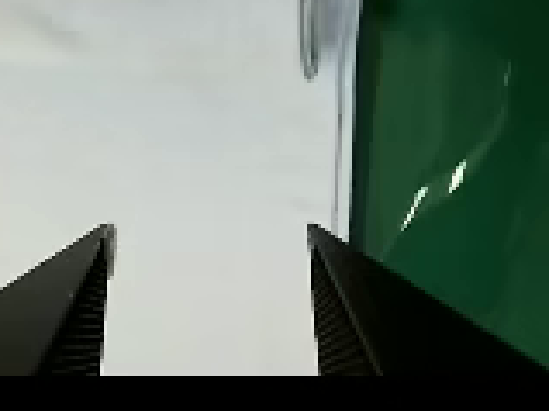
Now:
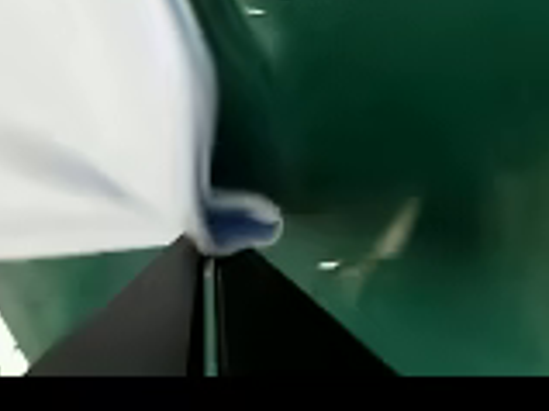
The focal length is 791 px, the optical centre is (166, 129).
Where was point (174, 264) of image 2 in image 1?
on the gripper
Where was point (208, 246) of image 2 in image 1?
on the gripper
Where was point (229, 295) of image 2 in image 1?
on the gripper
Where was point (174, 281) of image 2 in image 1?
on the gripper
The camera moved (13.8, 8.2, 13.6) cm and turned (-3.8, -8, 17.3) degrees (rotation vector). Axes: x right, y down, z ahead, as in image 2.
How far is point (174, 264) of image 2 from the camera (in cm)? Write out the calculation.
Same point in image 1: it moves with the camera, so can't triangulate
Depth by eye: about 14.3 cm
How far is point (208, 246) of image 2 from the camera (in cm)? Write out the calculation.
Same point in image 1: it moves with the camera, so can't triangulate
Depth by eye: about 15.3 cm
